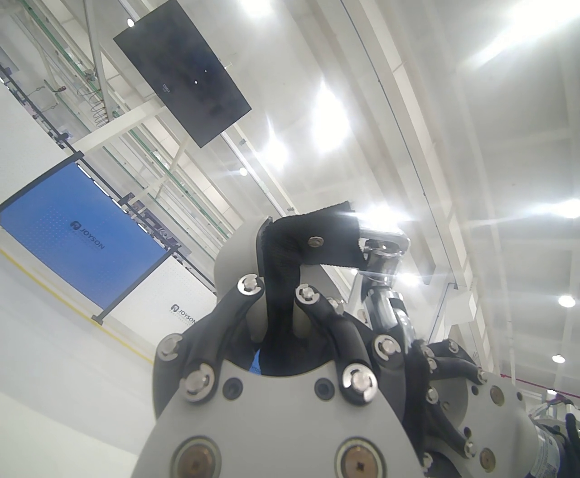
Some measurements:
| pixel (51, 276) depth (from camera) | 2.20 m |
| camera depth of pixel (374, 15) | 3.77 m |
| how much farther pixel (304, 86) is than pixel (192, 130) | 2.36 m |
| depth offset pixel (476, 319) relative to pixel (510, 116) | 2.85 m |
| measured depth of pixel (224, 47) | 5.31 m |
